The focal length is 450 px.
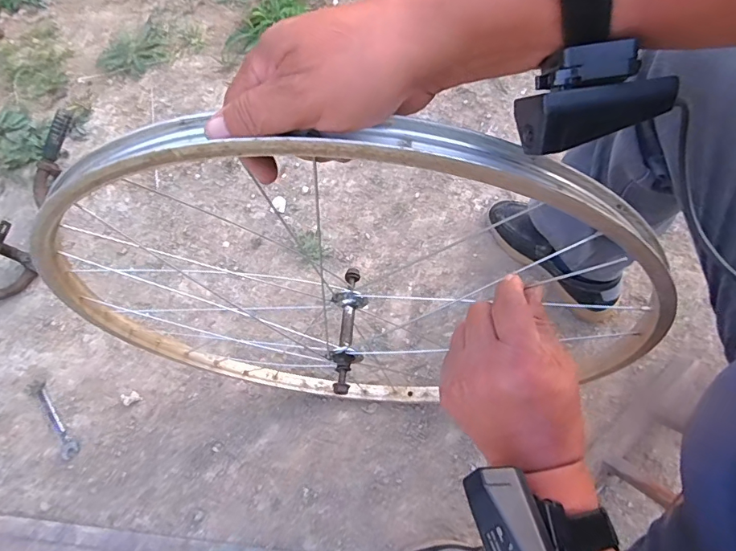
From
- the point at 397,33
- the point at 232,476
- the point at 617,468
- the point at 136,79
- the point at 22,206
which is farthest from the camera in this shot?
the point at 136,79

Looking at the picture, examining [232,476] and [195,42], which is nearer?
[232,476]

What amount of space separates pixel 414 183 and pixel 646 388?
0.526 m

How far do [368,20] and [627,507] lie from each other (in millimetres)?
770

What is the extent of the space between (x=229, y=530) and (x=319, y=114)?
685 millimetres

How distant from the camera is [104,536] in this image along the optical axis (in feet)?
2.270

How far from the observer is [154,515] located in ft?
2.298

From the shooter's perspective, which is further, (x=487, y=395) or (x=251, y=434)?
(x=251, y=434)

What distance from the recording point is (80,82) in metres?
0.987

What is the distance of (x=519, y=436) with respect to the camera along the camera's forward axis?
11.20 inches

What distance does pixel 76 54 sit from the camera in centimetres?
101.7

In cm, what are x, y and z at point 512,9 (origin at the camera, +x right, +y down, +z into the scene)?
(6.4, -11.7, 19.6)

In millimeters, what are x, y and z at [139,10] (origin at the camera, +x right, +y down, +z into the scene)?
(-541, -630, 1066)

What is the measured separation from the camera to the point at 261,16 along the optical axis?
1006mm

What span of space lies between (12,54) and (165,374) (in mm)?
845

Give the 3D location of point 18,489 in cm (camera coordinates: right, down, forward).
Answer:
(-54.0, 33.0, 71.5)

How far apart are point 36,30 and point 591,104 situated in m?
1.309

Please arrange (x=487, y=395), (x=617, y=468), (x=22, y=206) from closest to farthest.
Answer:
(x=487, y=395)
(x=617, y=468)
(x=22, y=206)

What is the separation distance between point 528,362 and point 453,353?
0.196 feet

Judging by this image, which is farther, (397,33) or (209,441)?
(209,441)

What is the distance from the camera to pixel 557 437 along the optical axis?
28.1 centimetres

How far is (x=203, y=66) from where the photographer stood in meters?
1.002

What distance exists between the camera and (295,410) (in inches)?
29.41
